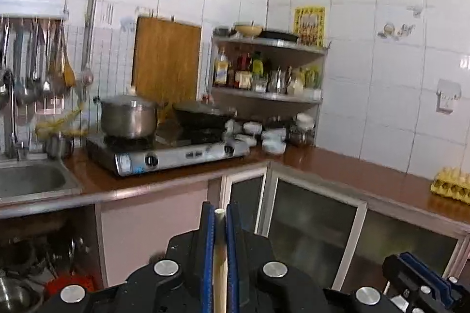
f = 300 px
Prompt: I need the width of the pot located at <126, 116>.
Response: about 23.4 centimeters

Prompt: I want to know how far the gas stove located at <172, 146> is from the camera.
Response: about 121.7 centimeters

Prompt: The gas stove located at <172, 146> and the pot located at <126, 116>: distance?
Response: about 22.4 centimeters

